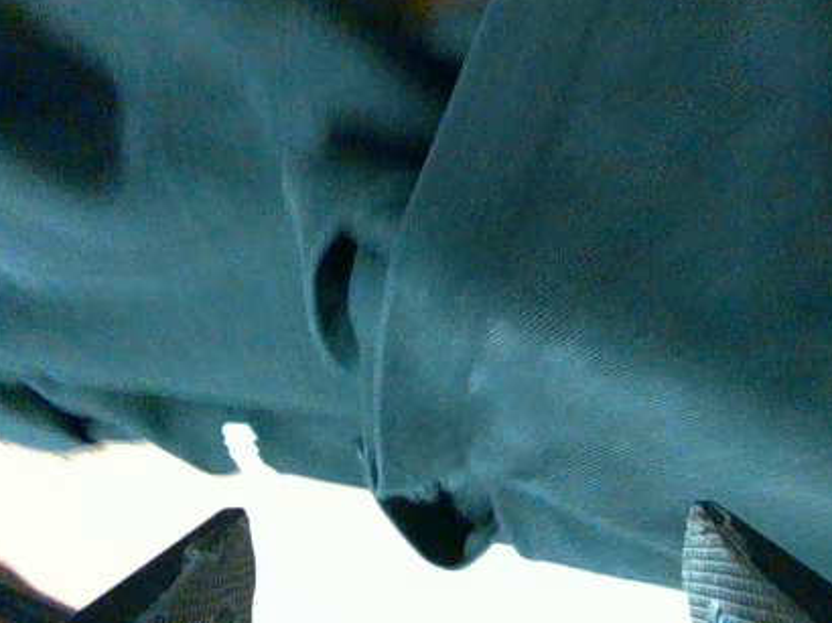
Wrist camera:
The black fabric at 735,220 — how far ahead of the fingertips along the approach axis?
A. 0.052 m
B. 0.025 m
A
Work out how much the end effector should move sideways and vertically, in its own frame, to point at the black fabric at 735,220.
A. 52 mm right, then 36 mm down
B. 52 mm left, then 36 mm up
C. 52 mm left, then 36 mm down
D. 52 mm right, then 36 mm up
D
